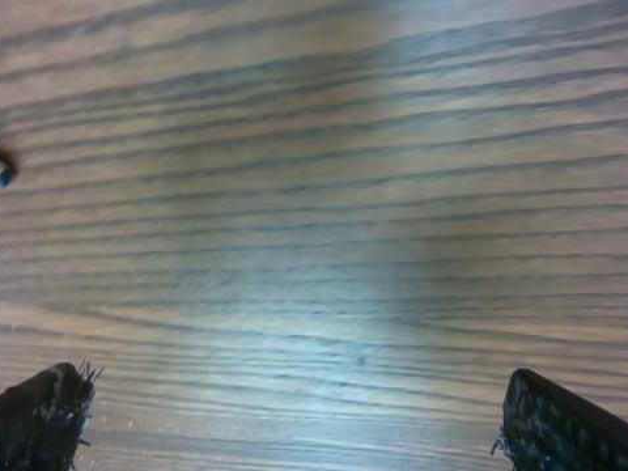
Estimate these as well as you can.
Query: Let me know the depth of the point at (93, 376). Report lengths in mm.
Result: roughly 190 millimeters
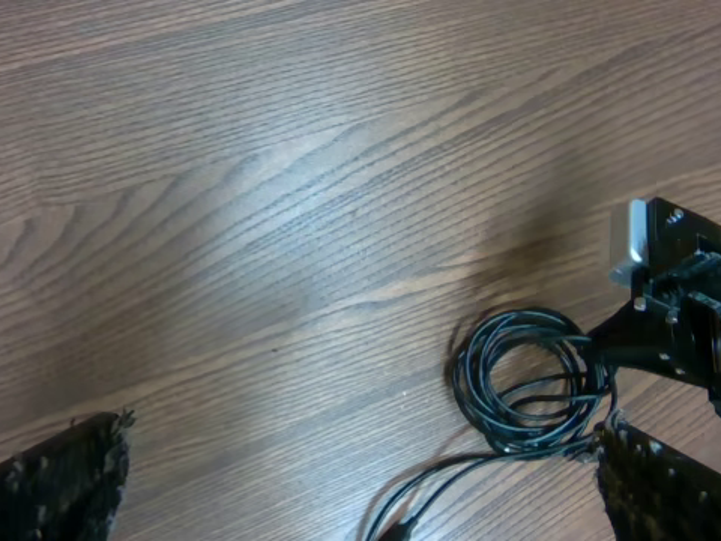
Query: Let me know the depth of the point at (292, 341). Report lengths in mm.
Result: roughly 353 millimeters
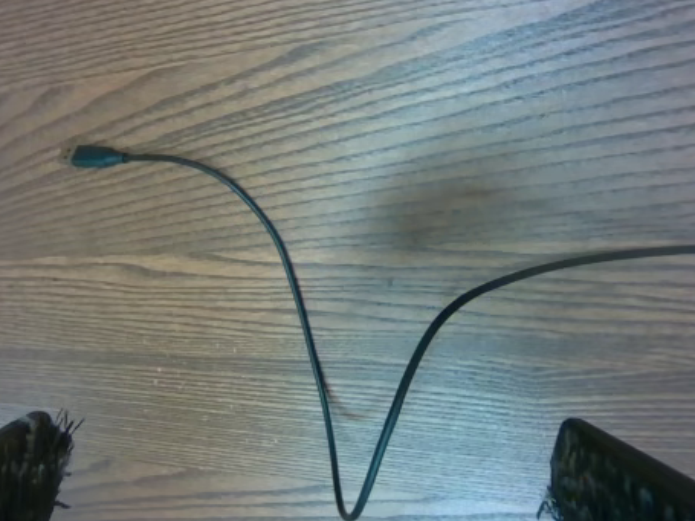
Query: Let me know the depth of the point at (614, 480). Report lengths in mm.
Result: roughly 78 millimeters
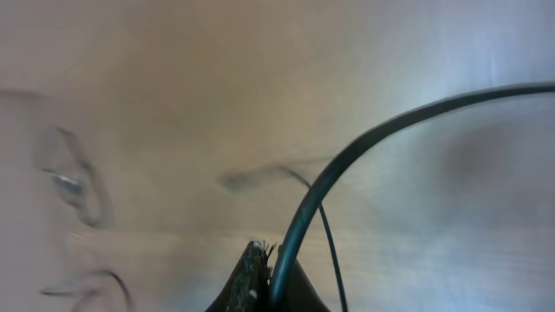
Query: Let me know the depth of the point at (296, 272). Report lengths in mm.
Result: roughly 72 millimeters
